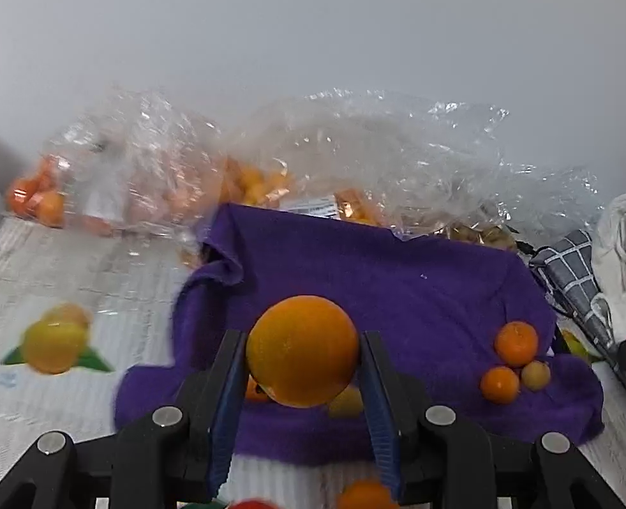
Q: Can you tell how far the purple towel at pixel (372, 272) is from the camera?
A: 14.8 inches
Q: closest to cam between the point at (600, 137) and the point at (90, 182)?
A: The point at (90, 182)
Q: Looking at this photo, what's the depth of the point at (154, 69)?
A: 14.8 inches
Q: Compute the norm of the vector from the point at (237, 110) to the purple towel at pixel (372, 272).
A: 9.1 inches
Q: the point at (237, 110) further than 10 inches from cam
Answer yes or no.
A: Yes
